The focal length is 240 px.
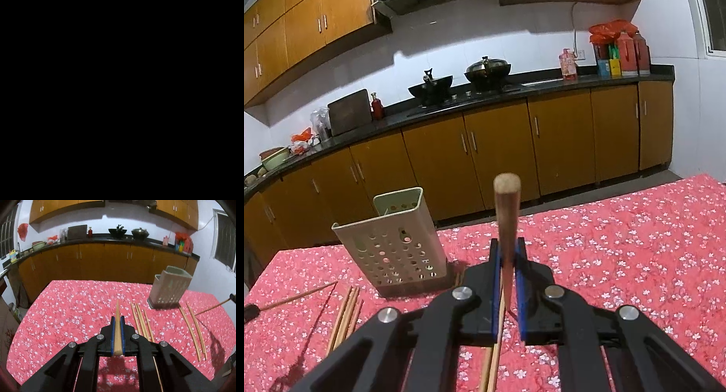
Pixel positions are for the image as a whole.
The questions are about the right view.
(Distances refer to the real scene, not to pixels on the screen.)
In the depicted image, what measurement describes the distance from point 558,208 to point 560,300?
153.5cm

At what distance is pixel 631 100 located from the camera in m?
1.304

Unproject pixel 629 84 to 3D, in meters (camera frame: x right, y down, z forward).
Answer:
(0.938, -0.733, 1.264)

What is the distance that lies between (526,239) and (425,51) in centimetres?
178.8

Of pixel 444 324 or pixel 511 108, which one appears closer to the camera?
pixel 444 324

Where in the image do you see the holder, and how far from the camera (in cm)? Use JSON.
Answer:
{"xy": [394, 241], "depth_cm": 29.2}

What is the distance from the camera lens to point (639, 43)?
1293mm

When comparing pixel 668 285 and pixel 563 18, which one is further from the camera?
pixel 563 18

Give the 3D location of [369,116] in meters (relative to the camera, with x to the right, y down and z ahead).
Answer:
(-0.967, -0.635, 1.754)

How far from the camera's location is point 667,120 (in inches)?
53.84

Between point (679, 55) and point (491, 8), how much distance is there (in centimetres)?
146.9

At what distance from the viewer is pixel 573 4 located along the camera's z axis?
1.448m

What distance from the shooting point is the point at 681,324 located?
0.180 m

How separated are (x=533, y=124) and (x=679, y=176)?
4.242 ft

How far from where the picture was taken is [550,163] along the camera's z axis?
149.2 cm

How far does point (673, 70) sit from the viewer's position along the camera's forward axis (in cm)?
118.2

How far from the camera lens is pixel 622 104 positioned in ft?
4.331

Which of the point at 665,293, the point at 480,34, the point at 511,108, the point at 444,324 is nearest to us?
the point at 444,324
